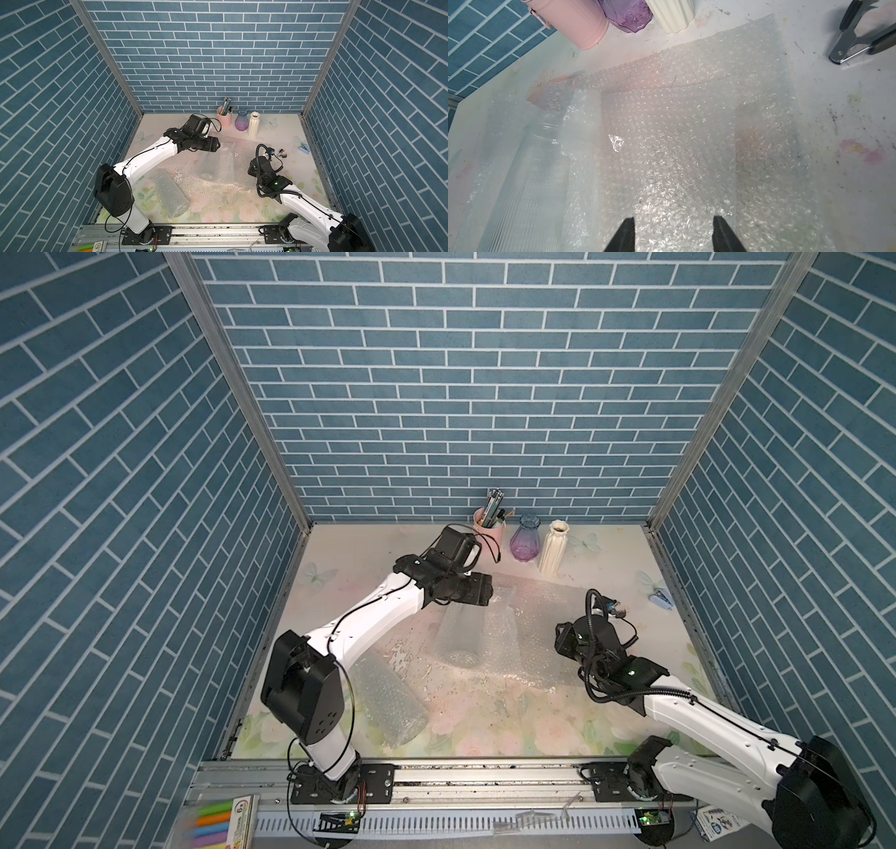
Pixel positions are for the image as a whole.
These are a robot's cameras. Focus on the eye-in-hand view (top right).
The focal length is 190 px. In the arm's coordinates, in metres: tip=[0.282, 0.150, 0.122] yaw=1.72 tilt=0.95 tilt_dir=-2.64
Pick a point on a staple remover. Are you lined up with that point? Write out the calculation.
Staple remover: at (870, 36)
Spot straight below the gripper: (717, 215)
Gap right in the image: about 0.165 m
Gap up in the image: about 0.153 m
Image right, in the arm's axes = (cos(yaw), sin(yaw)) = (cos(1.72), sin(1.72)) = (-0.149, 0.989)
Image up, in the arm's axes = (-sin(yaw), cos(yaw)) = (-0.989, -0.149)
Move = gap right * image right + gap up * image up = 0.165 * (-0.149, 0.989) + 0.153 * (-0.989, -0.149) = (-0.176, 0.140) m
New position = tip + move = (0.282, 0.150) + (-0.176, 0.140) = (0.106, 0.290) m
Distance to move = sqrt((-0.176)^2 + 0.140^2) = 0.225 m
Lined up (within 0.02 m)? 0.225 >= 0.02, so no
